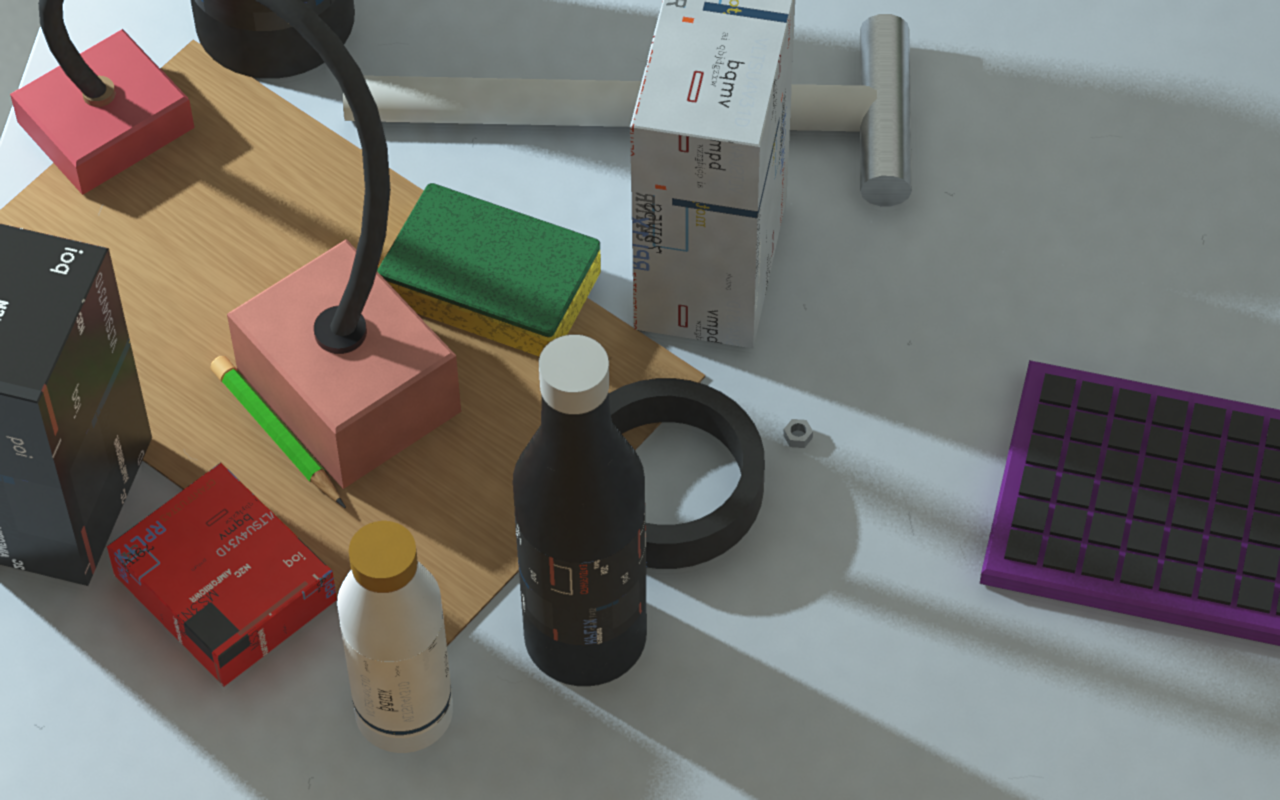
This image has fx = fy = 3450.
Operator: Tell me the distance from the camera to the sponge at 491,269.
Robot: Roughly 1.76 metres.
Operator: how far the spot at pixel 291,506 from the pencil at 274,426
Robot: Roughly 0.04 metres.
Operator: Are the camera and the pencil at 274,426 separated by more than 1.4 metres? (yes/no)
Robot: Yes.
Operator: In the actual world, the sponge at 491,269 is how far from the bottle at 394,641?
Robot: Roughly 0.27 metres.
